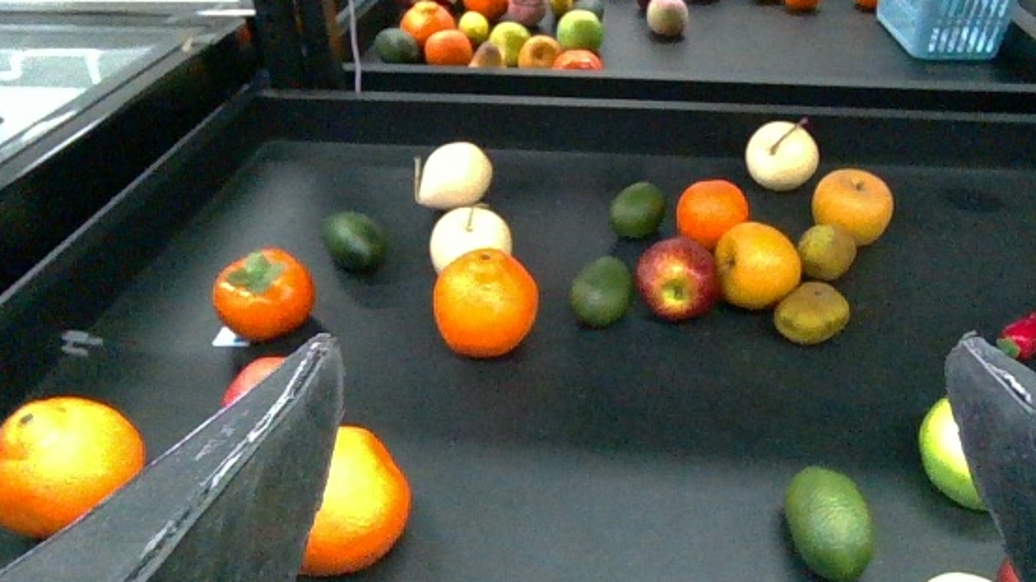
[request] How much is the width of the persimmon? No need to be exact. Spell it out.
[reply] Three inches
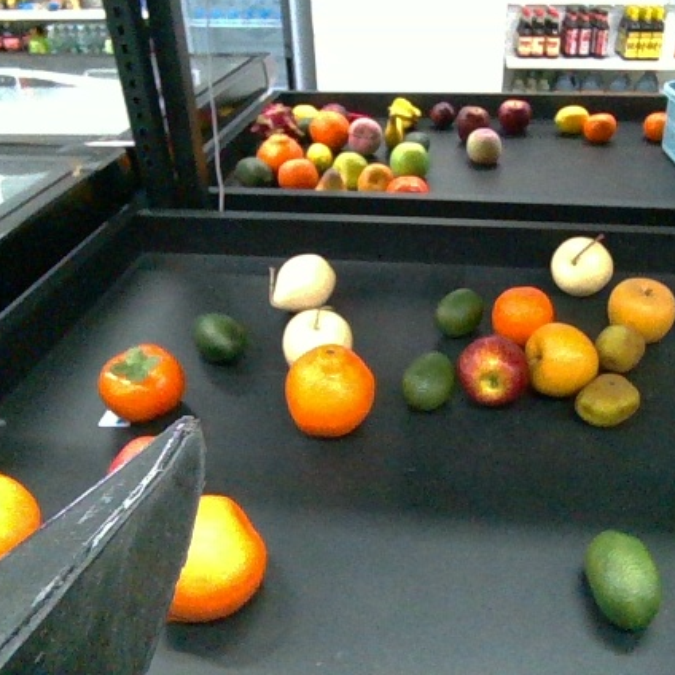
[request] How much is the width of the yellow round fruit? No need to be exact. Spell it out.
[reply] Three inches
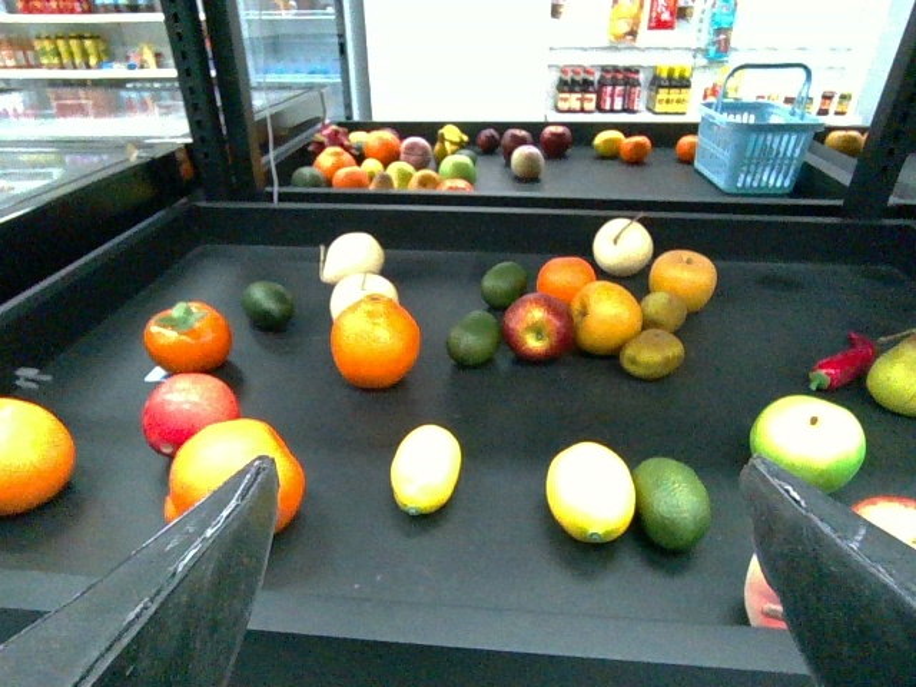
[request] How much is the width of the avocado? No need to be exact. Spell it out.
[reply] Two inches
